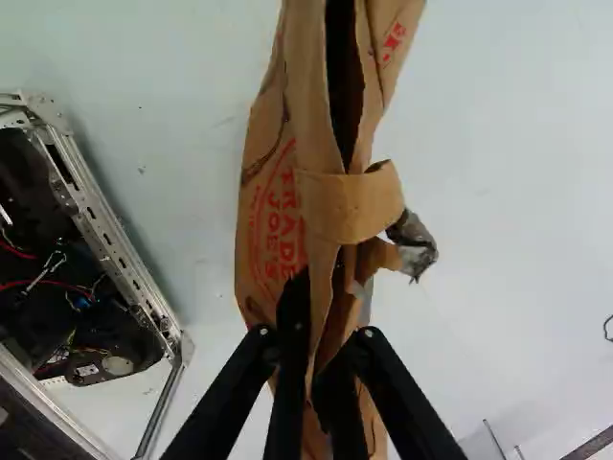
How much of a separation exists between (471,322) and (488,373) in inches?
12.39

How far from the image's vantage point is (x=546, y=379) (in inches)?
36.78

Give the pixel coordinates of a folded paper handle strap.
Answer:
(353,202)

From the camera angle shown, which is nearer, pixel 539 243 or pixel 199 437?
pixel 199 437

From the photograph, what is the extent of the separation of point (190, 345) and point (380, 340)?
56.0 centimetres

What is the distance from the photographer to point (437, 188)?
1.737 feet

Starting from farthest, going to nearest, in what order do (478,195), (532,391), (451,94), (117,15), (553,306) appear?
(532,391) → (553,306) → (478,195) → (451,94) → (117,15)

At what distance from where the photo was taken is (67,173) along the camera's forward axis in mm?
355

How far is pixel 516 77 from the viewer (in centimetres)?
44.4

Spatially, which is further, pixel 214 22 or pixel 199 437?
pixel 214 22

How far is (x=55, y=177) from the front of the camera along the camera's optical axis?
0.34 metres

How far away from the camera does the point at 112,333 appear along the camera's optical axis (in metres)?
0.41

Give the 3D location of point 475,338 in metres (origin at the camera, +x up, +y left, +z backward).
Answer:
(-0.329, -0.542, -0.760)

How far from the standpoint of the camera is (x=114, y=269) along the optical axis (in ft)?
1.37

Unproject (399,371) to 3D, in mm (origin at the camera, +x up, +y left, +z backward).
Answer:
(-60, -40, -105)

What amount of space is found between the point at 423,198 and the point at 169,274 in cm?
61.8

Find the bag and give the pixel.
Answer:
(266,217)

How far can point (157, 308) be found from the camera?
47.8cm

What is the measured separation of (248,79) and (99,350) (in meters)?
0.56
